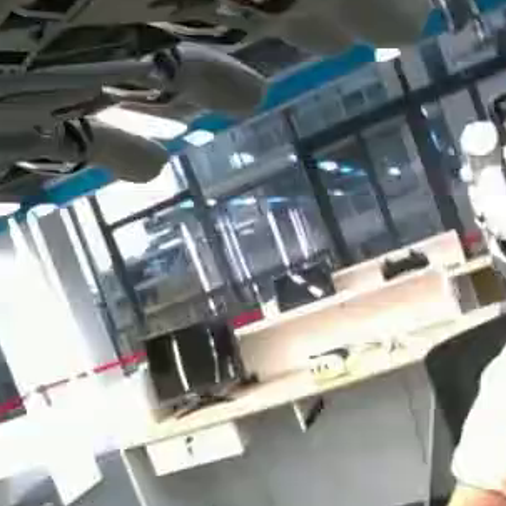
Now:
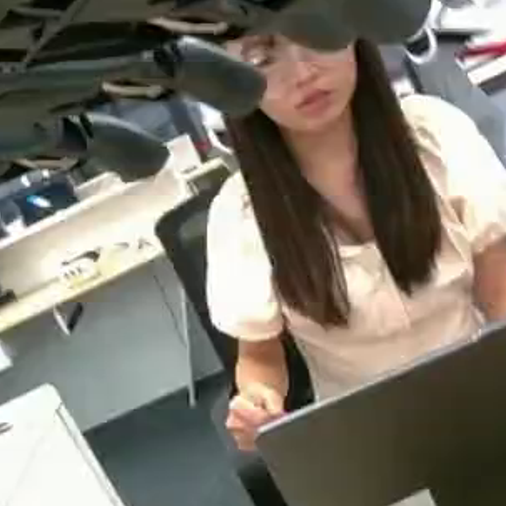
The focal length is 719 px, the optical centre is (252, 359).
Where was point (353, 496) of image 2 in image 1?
out of view
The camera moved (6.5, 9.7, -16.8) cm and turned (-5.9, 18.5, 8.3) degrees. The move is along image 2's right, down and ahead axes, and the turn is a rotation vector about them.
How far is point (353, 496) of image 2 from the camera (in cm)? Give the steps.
Match in image 1: out of view, so can't triangulate
Depth by eye ~ 39.1 cm
